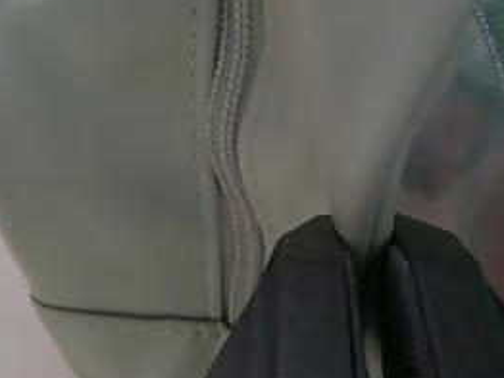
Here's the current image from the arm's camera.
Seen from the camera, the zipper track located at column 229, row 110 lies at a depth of eleven centimetres.
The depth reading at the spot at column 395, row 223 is nine centimetres.
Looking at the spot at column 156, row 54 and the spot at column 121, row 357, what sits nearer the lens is the spot at column 156, row 54.
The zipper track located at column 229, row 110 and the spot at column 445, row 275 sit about five centimetres from each other.
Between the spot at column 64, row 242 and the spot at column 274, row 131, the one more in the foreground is the spot at column 274, row 131.
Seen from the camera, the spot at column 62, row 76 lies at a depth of thirteen centimetres.
